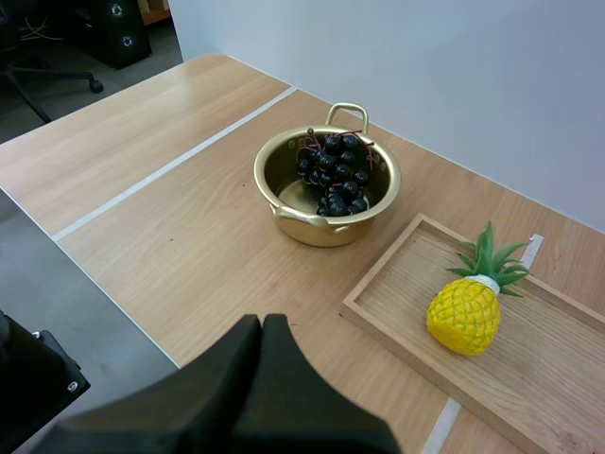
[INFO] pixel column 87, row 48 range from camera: 208.7 cm
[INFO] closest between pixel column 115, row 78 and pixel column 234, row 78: Pixel column 234, row 78
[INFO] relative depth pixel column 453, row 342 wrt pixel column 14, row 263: -90.7 cm
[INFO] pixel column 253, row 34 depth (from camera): 64.1 cm
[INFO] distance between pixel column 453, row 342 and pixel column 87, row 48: 251.7 cm
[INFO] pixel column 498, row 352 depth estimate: 35.1 cm
